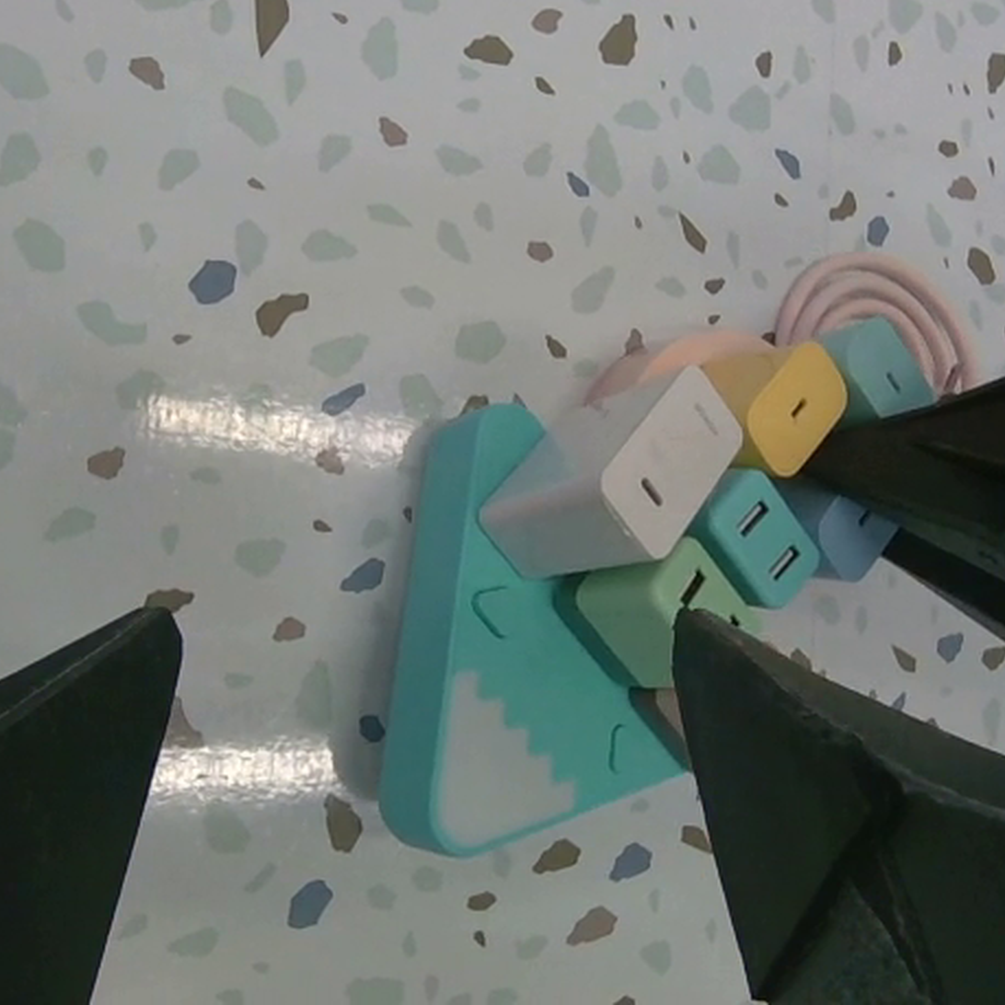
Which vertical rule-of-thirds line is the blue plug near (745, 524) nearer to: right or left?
Right.
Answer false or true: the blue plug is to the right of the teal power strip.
True.
